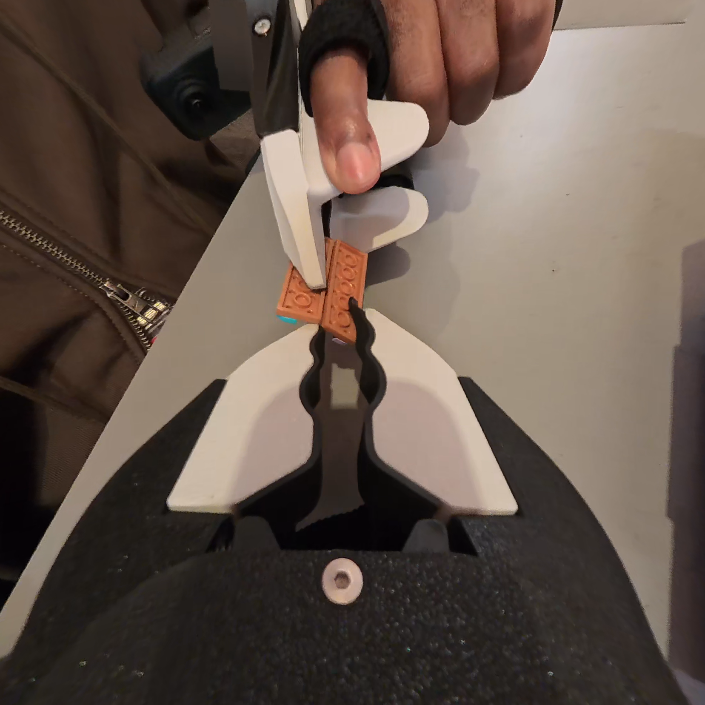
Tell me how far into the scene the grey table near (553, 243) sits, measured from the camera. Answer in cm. It's about 20.8cm away.
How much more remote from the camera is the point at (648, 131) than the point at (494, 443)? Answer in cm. Looks like 15.9cm.
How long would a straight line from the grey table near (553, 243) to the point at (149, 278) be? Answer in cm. Roughly 25.5cm in a straight line.
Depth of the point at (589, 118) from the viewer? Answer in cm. 24.9cm from the camera.
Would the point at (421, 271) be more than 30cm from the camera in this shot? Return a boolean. False
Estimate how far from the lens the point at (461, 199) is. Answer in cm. 22.7cm or so.
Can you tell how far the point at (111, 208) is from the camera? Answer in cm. Somewhere near 20.5cm.
